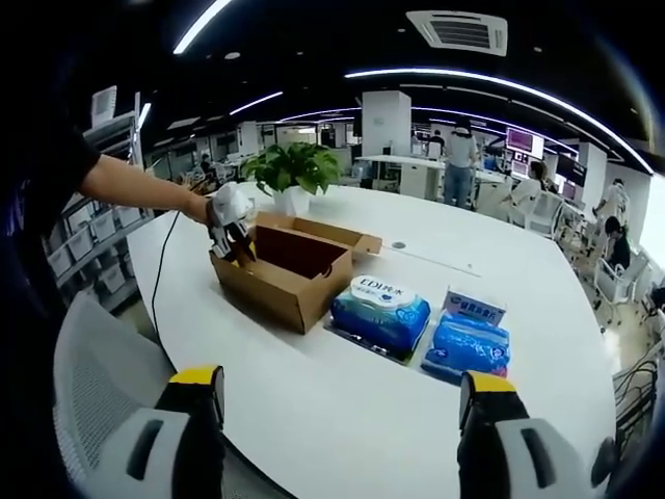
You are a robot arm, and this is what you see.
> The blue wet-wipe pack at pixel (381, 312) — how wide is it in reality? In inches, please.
5.5 inches.
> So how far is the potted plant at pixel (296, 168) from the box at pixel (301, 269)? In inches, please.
16.5 inches.
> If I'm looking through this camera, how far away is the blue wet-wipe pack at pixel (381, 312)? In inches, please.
12.3 inches.
